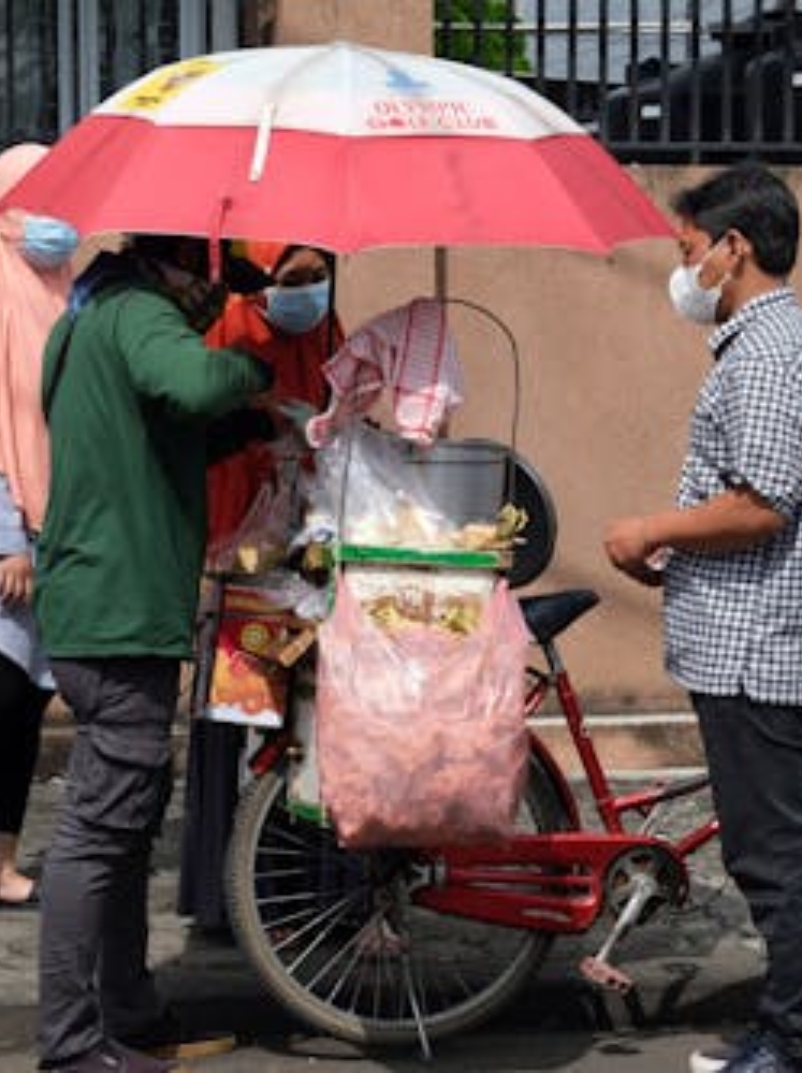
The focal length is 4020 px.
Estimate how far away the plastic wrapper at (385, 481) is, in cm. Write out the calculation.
Edges: (308, 525), (456, 525)
True span ~ 30.8 cm
Span in the image = 456 - 308 = 148 px
Distance from the camera = focal length * true span / span in the image = 4020 * 30.8 / 148 = 836.6 cm
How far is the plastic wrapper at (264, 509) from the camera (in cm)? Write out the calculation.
Edges: (263, 445), (251, 574)
True span ~ 27.9 cm
Span in the image = sqrt((263 - 251)**2 + (574 - 445)**2) = 130 px
Distance from the camera = focal length * true span / span in the image = 4020 * 27.9 / 130 = 862.8 cm
